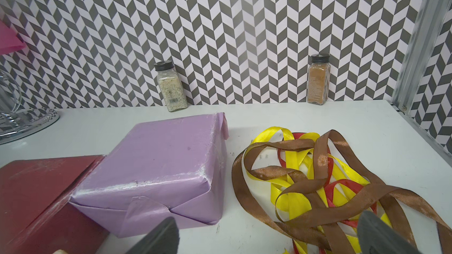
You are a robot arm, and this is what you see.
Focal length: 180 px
The gap from the gripper tips to the brown ribbon is around 12 cm.
For alignment with the lilac box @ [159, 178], the direction of travel is left.
The axial distance from the jaws to the lilac box is 7 cm.
